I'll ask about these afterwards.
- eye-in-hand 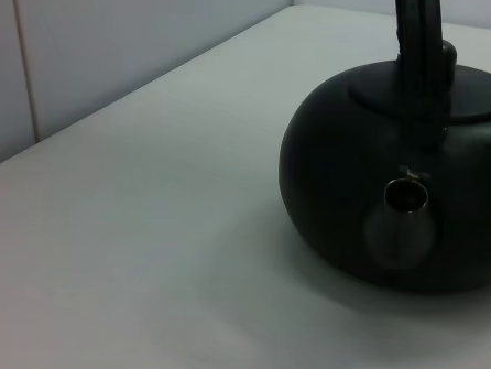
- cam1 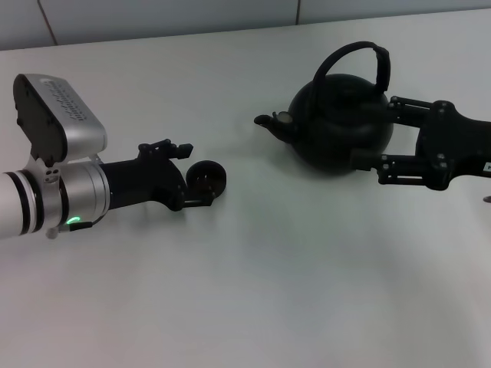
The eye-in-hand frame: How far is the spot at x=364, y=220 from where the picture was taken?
Looks like 27.6 centimeters.

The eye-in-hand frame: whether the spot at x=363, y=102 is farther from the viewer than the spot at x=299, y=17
no

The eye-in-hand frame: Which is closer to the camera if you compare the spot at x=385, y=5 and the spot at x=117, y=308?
The spot at x=117, y=308 is closer to the camera.

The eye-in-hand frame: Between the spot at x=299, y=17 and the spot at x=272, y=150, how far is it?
About 30.9 centimeters.

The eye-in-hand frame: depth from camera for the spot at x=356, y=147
It's 29.0 centimeters away.

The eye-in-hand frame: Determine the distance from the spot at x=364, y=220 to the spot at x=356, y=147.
Around 3.4 centimeters, point to point.

